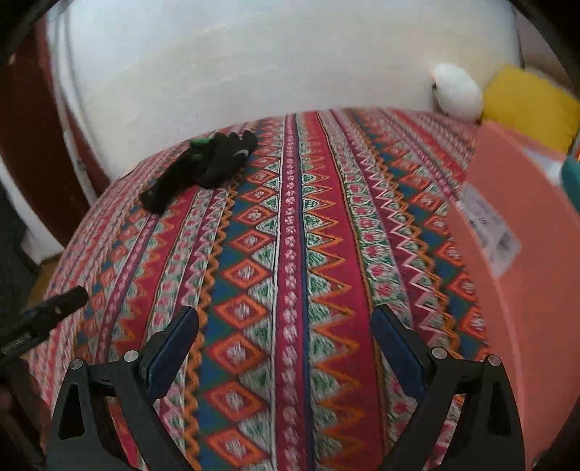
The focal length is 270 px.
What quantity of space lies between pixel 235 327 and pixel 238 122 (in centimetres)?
58.2

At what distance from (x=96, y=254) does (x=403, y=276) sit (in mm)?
434

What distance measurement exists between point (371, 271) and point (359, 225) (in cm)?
5.5

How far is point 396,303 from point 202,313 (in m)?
0.164

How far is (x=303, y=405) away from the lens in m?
0.126

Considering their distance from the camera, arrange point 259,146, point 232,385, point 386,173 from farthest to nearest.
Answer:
point 259,146 > point 386,173 > point 232,385

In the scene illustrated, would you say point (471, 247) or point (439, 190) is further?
point (439, 190)

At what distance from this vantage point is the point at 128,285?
22.4cm

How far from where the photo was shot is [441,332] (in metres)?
0.136

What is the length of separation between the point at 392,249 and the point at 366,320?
0.076 meters

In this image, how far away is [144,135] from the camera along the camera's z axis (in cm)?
57.6

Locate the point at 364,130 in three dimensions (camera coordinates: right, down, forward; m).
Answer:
(0.149, -0.216, 0.365)

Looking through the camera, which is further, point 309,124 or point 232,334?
point 309,124

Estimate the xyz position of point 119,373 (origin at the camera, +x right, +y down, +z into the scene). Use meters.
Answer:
(-0.048, 0.037, 0.045)

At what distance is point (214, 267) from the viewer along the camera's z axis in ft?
0.714

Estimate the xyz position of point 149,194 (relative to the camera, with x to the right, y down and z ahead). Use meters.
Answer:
(-0.210, -0.081, 0.301)

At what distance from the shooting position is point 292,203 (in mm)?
259

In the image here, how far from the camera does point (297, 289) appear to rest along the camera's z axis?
18.6cm

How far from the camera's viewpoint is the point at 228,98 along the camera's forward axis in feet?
1.687

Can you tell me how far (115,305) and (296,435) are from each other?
236 millimetres

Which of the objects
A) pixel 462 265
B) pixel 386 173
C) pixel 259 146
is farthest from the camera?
pixel 259 146

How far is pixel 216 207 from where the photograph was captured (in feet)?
0.929

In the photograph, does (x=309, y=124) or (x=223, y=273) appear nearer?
(x=223, y=273)
